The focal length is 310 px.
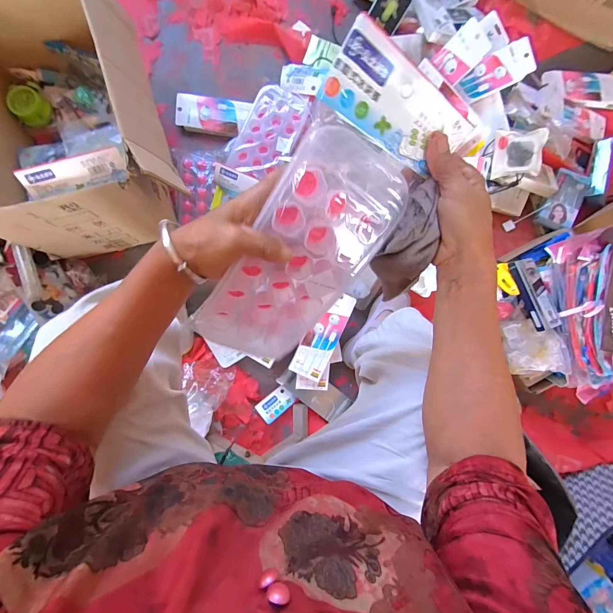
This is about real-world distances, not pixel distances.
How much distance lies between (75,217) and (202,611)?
1.940 feet

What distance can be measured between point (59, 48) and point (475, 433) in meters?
0.972

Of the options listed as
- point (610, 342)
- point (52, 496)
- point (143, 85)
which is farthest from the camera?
point (610, 342)

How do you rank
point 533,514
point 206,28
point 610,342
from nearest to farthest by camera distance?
point 533,514
point 610,342
point 206,28

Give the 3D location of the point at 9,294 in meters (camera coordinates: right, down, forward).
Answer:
(-0.612, -0.025, 0.634)

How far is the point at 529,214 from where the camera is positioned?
79.6 cm

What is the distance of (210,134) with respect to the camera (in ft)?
2.523

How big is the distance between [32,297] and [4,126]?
331mm

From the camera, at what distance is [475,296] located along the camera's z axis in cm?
28.2

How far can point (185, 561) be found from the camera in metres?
0.169

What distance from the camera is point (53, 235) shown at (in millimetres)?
579

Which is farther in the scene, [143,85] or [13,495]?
[143,85]

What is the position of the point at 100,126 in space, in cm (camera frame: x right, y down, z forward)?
(-42.0, -36.8, 62.9)

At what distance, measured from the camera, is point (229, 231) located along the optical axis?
247 mm

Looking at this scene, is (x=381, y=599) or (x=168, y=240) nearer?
(x=381, y=599)

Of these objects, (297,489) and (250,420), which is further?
(250,420)

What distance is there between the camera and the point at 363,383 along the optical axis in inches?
18.90

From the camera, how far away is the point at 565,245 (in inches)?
25.69

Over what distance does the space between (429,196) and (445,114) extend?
0.209 ft

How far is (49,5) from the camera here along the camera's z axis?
53.4cm

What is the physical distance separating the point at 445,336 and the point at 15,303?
32.35 inches

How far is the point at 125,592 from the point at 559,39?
1.336 meters

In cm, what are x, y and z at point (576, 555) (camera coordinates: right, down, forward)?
(57.9, 53.4, 65.8)
